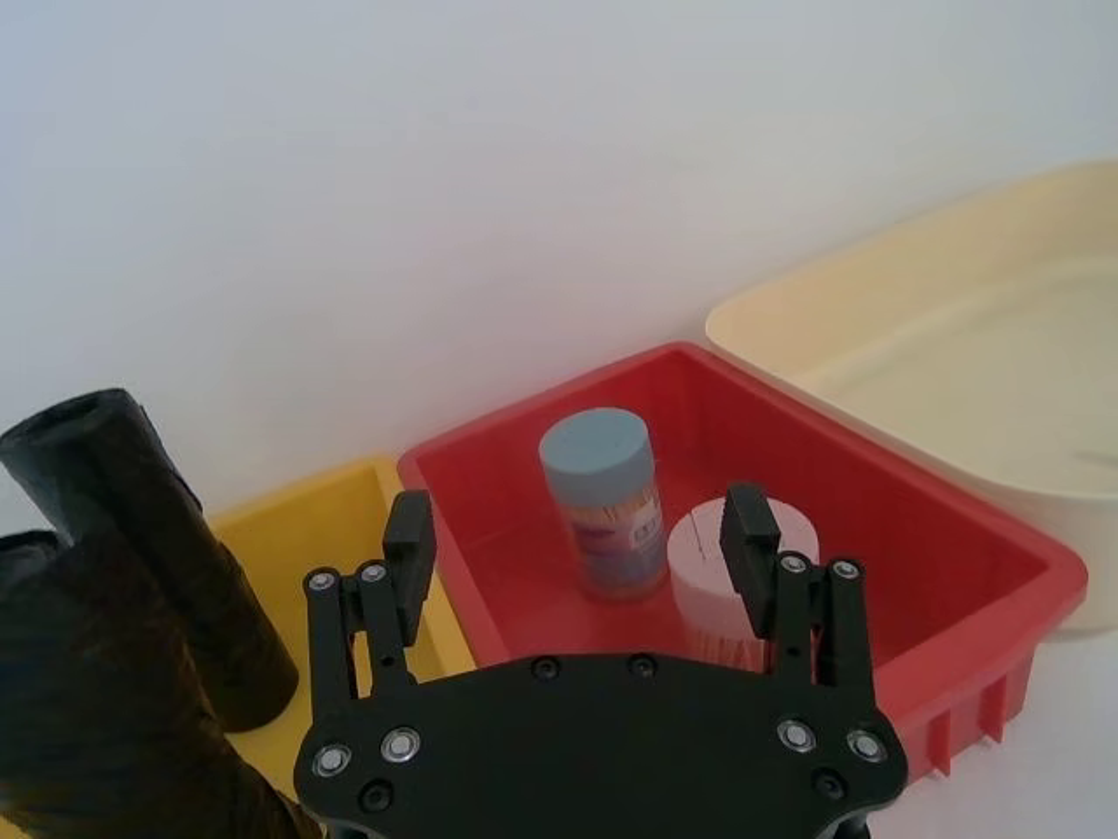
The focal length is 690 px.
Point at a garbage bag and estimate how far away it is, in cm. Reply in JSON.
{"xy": [91, 462], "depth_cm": 24.4}
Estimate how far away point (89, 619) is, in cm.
16.6
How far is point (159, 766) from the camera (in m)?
0.184
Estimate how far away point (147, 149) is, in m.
0.292
